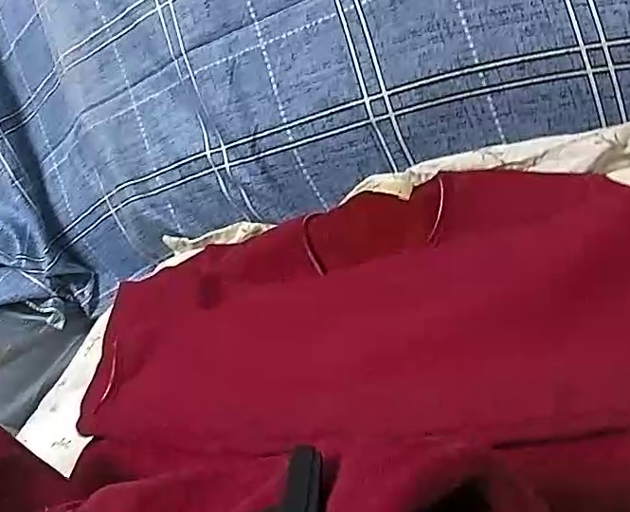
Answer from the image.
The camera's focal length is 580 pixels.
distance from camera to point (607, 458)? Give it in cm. About 18.1 centimetres.
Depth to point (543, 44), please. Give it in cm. Estimated at 34.0 centimetres.
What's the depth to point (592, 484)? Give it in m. The camera is 0.176 metres from point (592, 484).
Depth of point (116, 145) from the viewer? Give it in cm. Around 54.7 centimetres.
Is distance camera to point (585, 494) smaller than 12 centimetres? No.
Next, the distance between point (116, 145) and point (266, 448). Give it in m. I'd say 0.384 metres.
